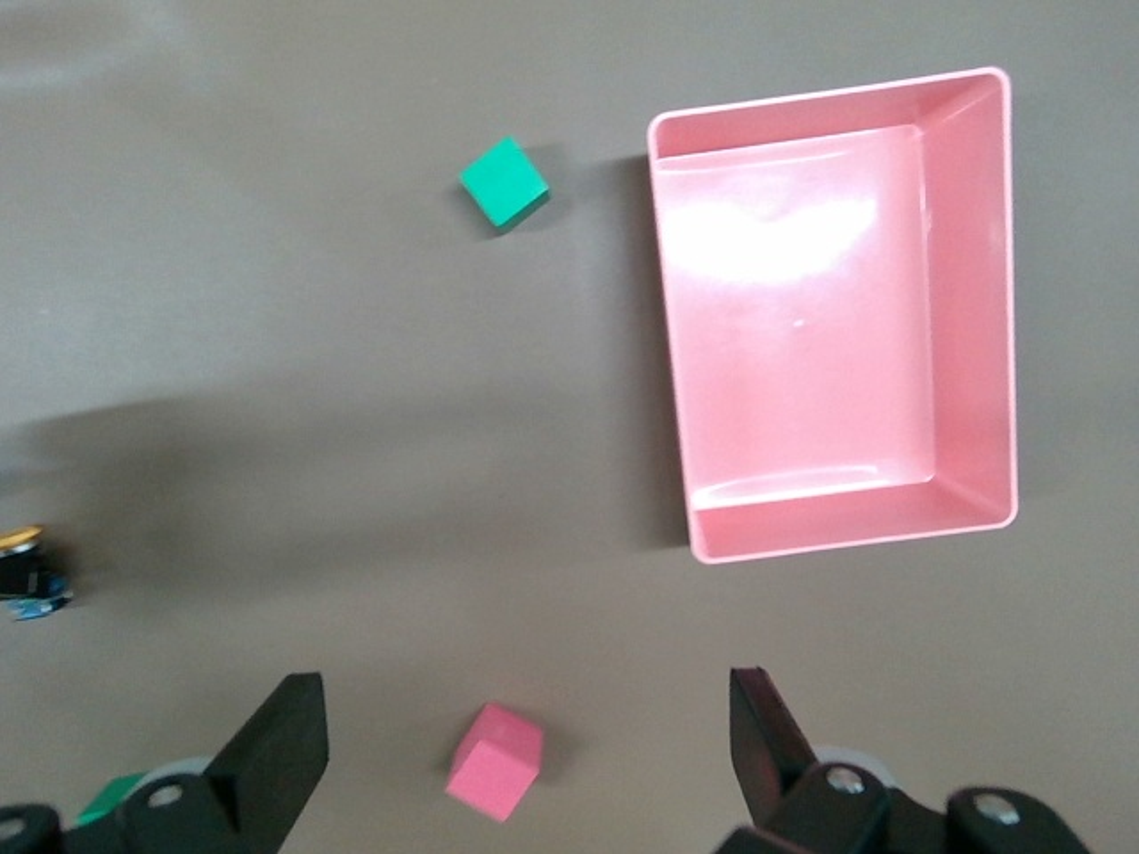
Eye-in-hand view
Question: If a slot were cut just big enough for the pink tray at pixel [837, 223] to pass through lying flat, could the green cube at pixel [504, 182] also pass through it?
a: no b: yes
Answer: b

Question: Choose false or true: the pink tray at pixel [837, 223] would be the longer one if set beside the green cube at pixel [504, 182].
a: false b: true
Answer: b

